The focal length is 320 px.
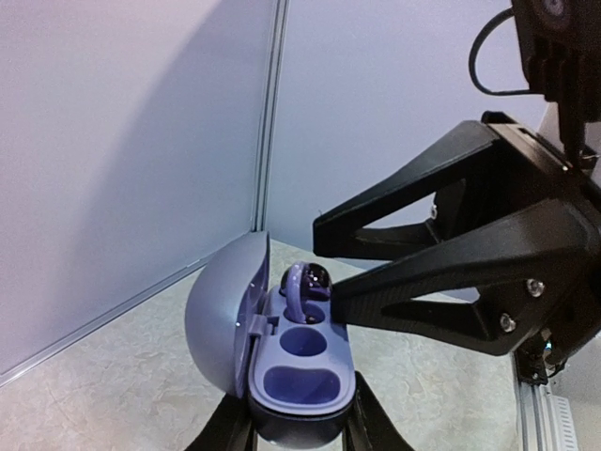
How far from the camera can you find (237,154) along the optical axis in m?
0.802

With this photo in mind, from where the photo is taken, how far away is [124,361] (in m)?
0.419

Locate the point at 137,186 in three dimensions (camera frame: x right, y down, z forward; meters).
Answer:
(-0.296, -0.064, 0.539)

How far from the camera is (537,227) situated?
2.80 inches

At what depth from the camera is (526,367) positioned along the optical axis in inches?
18.19

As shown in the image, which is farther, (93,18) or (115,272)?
(115,272)

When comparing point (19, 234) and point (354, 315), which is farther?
point (19, 234)

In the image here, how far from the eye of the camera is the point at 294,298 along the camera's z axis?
0.308ft

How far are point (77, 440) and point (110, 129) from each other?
0.467 metres

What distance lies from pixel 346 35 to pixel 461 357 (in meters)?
0.771

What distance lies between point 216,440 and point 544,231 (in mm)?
97

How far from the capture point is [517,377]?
0.453m

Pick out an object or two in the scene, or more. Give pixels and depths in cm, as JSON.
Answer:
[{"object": "purple earbud", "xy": [305, 280], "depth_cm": 10.1}]

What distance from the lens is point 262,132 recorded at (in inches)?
34.39

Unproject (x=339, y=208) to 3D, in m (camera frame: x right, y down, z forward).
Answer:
(0.014, -0.005, 0.109)

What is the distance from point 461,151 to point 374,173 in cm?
70.2

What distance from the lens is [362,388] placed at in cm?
7.8

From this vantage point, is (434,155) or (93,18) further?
(93,18)
